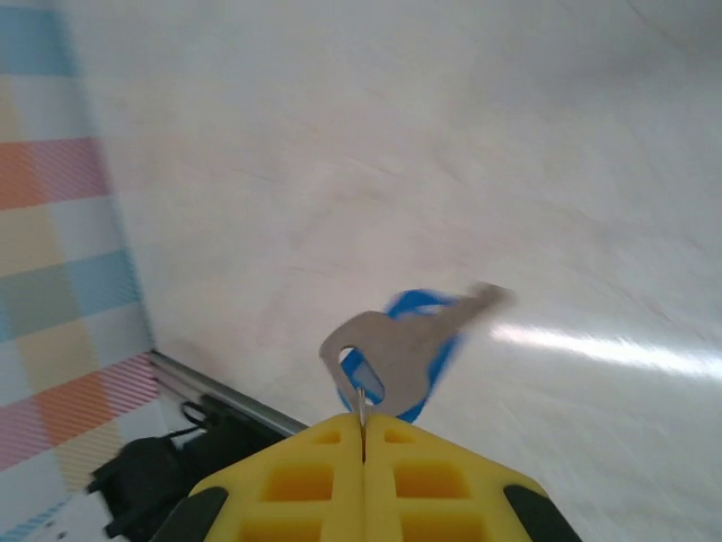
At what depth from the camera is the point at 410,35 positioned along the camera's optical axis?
0.726 ft

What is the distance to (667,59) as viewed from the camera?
15.2cm

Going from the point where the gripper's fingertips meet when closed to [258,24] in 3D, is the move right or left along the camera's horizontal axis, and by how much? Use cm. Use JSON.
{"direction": "left", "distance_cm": 6.8}

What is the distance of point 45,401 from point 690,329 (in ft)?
2.512

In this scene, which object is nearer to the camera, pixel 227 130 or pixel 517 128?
pixel 517 128

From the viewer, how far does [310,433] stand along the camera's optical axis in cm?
8.2

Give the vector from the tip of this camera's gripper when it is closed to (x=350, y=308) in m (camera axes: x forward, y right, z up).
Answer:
(0.223, -0.005, 0.009)

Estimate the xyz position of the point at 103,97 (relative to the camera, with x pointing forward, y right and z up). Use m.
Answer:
(0.556, -0.319, 0.221)

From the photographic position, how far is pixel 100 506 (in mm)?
400

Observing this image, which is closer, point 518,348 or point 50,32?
point 518,348

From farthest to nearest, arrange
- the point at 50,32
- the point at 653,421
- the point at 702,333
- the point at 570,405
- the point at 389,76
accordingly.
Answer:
the point at 50,32 → the point at 389,76 → the point at 570,405 → the point at 653,421 → the point at 702,333

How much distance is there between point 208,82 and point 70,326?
1.583 ft

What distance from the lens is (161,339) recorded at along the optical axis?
65.0 centimetres

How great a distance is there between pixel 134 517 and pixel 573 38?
1.546 ft

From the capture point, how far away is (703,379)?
0.559ft

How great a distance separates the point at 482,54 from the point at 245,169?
0.222 metres

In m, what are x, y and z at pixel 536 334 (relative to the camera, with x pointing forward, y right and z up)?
(0.216, 0.089, -0.030)

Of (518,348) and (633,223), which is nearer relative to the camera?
(633,223)

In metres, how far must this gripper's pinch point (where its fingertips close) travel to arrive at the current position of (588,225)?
0.144

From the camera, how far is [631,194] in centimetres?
17.1

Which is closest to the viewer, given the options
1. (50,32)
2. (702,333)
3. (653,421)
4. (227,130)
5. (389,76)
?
(702,333)

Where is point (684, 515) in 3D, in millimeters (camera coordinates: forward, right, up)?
(189, 141, -104)

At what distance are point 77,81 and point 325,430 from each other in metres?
0.766

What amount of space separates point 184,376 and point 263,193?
14.91 inches

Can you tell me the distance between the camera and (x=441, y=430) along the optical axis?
0.282 meters

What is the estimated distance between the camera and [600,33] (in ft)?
0.537

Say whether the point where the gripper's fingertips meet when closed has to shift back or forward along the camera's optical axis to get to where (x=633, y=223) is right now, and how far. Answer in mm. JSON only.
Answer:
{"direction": "forward", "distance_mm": 80}
